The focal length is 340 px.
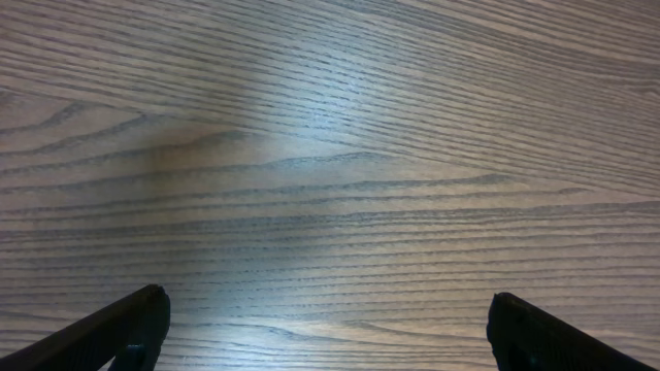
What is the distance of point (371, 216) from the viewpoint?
226 mm

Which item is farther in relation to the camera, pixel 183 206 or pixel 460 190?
pixel 460 190

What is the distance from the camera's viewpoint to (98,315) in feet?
0.234

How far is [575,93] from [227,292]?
11.10 inches

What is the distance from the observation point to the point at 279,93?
0.199m

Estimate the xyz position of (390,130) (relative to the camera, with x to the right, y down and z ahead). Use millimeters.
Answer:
(38, -37, 218)

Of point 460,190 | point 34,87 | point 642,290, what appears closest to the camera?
point 34,87

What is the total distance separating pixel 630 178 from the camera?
267 millimetres

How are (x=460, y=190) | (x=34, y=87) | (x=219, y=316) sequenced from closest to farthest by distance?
(x=34, y=87) < (x=219, y=316) < (x=460, y=190)

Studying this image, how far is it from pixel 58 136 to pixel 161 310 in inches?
5.79

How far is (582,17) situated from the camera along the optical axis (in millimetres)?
232

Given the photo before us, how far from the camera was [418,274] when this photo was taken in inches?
9.50

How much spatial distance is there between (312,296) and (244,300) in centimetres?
4.5

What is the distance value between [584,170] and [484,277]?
114mm

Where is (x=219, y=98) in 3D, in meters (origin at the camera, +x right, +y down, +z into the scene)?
(-0.065, -0.051, 0.193)

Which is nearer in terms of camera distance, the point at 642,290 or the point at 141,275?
the point at 141,275

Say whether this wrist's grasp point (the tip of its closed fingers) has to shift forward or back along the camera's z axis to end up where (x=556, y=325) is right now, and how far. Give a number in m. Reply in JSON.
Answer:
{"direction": "back", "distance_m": 0.023}

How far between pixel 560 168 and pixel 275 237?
21.7 centimetres

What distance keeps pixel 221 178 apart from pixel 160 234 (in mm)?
49

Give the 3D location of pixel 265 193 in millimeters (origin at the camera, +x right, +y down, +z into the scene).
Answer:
(-41, 4, 208)

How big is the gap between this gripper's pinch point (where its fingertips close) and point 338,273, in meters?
0.135

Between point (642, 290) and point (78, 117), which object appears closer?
point (78, 117)

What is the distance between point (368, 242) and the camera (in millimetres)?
229

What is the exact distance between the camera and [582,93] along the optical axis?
0.798ft

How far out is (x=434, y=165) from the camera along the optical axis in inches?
9.01

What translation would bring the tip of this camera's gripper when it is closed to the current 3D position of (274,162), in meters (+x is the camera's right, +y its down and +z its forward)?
(-0.034, -0.049, 0.111)

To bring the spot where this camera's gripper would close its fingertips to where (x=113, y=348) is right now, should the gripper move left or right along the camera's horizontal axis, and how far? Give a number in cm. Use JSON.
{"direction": "left", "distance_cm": 4.6}
